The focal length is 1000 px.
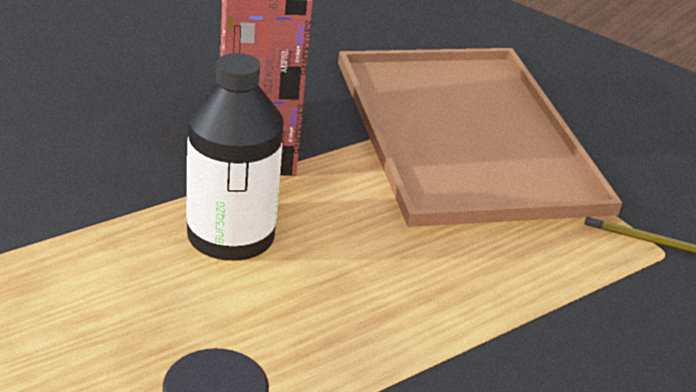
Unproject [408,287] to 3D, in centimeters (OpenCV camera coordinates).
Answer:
(4.5, 6.8, 74.6)

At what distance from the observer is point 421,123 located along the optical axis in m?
0.928

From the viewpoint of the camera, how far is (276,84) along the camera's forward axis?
789 millimetres

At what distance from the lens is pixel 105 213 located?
0.779m

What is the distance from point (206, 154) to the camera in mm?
697

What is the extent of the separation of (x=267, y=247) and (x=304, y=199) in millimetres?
73

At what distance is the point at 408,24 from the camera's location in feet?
3.591

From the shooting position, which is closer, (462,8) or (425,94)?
(425,94)

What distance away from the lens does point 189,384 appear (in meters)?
0.522

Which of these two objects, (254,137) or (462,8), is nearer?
(254,137)

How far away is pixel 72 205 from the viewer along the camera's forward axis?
0.783m

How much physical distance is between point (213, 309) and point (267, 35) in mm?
212

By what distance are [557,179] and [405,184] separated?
137 mm

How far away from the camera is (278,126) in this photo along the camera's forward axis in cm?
70.8

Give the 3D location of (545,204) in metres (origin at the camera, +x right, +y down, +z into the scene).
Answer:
(0.161, 0.007, 0.827)

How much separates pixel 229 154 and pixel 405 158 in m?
0.229
